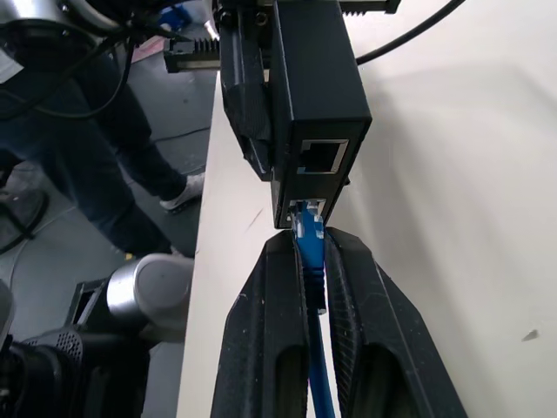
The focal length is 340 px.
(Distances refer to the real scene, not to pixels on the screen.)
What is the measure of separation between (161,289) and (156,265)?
0.094 feet

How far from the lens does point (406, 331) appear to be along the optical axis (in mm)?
62

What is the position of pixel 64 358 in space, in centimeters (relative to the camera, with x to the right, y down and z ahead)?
(-17.5, 12.5, 28.5)

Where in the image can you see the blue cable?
[310, 253]

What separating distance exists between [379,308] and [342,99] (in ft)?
0.16

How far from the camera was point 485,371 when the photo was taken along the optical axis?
0.485ft

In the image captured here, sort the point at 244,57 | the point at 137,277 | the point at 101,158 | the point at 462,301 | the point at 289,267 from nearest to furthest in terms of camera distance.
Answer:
the point at 289,267
the point at 244,57
the point at 462,301
the point at 137,277
the point at 101,158

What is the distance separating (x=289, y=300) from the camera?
2.61 inches

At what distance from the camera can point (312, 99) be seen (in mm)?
80

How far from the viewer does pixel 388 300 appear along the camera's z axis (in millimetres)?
67

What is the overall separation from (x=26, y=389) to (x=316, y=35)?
299 millimetres

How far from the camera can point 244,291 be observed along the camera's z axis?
0.07 m

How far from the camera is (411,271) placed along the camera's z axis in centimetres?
18.0

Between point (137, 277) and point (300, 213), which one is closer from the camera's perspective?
point (300, 213)

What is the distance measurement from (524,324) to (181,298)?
0.31m

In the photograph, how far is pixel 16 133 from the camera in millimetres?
664

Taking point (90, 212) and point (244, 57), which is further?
point (90, 212)

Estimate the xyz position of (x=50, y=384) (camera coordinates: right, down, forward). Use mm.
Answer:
(-170, 134, 260)
